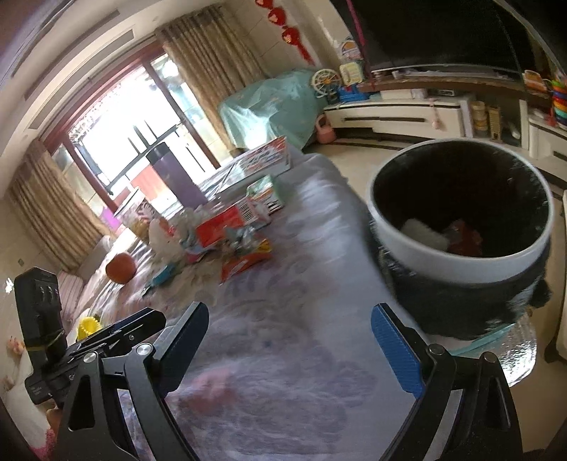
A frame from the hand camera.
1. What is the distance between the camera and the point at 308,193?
0.287 metres from the camera.
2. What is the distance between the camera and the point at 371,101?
1.132 metres from the camera.
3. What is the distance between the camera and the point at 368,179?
1.107 metres from the camera.
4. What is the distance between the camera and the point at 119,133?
2.330 metres from the camera.
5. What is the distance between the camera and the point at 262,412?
0.125 metres from the camera.
